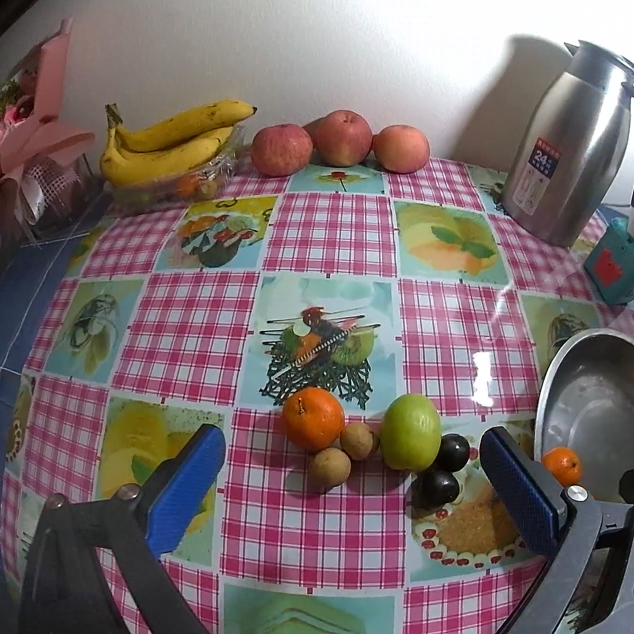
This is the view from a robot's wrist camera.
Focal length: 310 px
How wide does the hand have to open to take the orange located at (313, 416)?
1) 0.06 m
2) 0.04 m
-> 2) 0.04 m
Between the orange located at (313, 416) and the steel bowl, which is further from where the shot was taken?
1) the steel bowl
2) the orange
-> 1) the steel bowl
